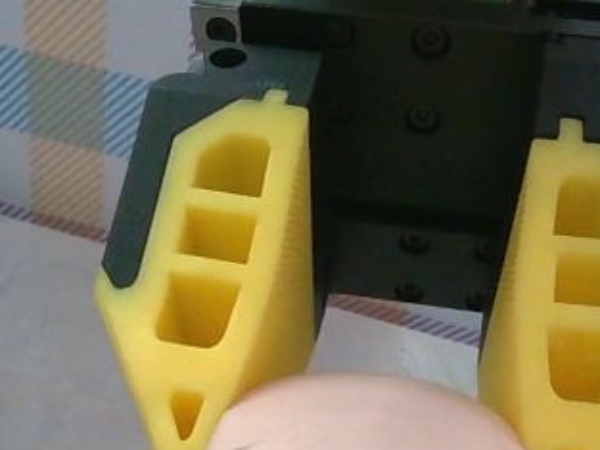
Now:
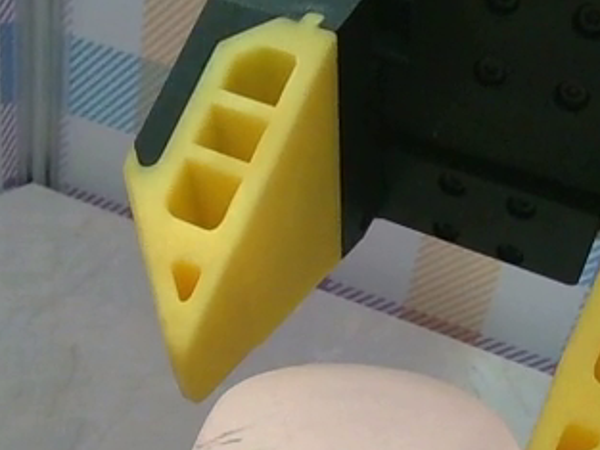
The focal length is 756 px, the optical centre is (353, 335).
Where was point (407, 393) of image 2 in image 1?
moved
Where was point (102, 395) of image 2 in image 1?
[21, 422]
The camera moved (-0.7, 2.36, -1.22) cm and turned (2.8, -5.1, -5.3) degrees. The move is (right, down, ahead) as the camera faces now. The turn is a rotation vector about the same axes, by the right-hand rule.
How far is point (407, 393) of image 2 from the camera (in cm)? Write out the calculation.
In image 1: it moved, so can't triangulate
Estimated depth: about 9.3 cm
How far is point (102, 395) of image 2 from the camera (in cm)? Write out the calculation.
In image 1: (21, 422)
Lens distortion: small
Without the rotation = (21, 422) rotated by (-2.8, 5.1, 5.3) degrees = (89, 429)
Disparity in y = 429 - 395 = 34 px
Pixels from centre = 429 - 335 = 94 px
Depth = (focal length * move down - pixels from centre * move ahead) / disparity = (756 * 2.36 - 94 * (-1.22)) / 34 = (1784.16 - (-114.68)) / 34 = 1898.84 / 34 = 55.8 cm
